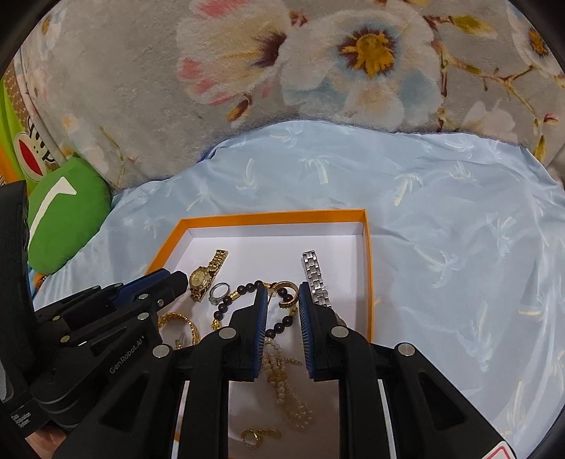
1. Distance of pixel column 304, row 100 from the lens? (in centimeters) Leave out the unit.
25.3
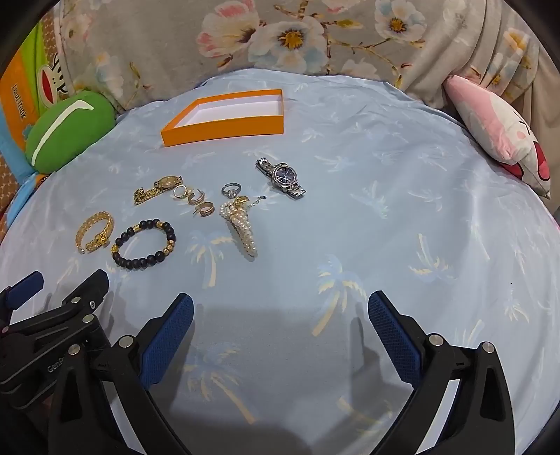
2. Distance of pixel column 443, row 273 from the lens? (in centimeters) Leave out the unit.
13.7
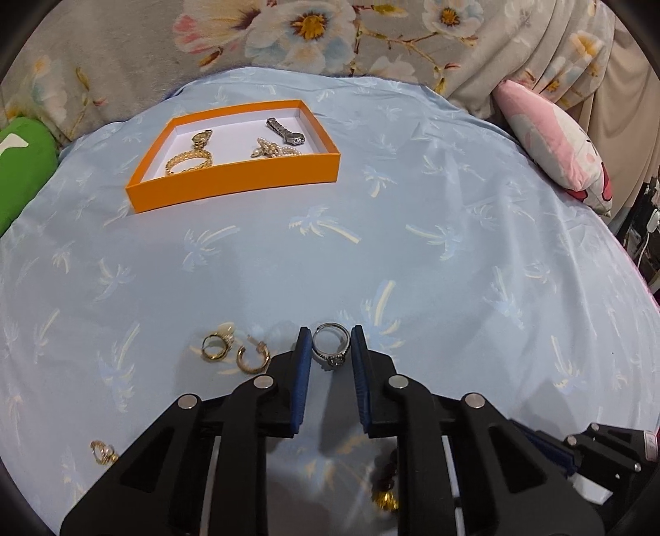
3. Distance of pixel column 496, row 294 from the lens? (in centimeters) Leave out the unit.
16.2
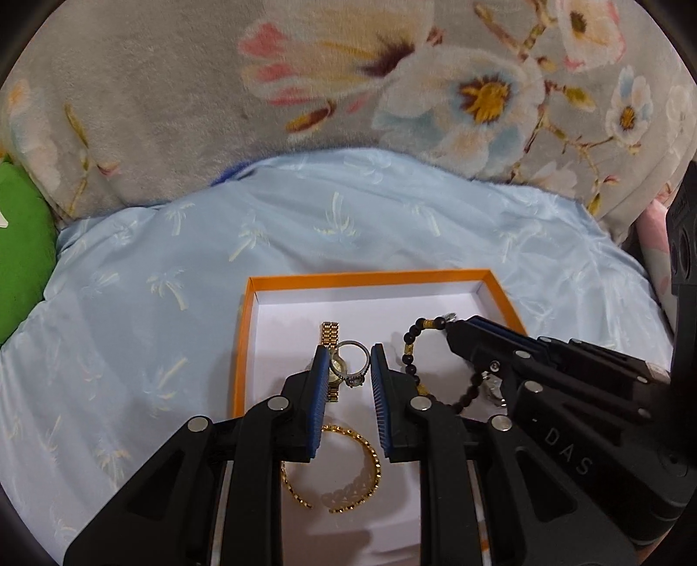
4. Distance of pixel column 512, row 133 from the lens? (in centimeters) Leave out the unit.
25.8
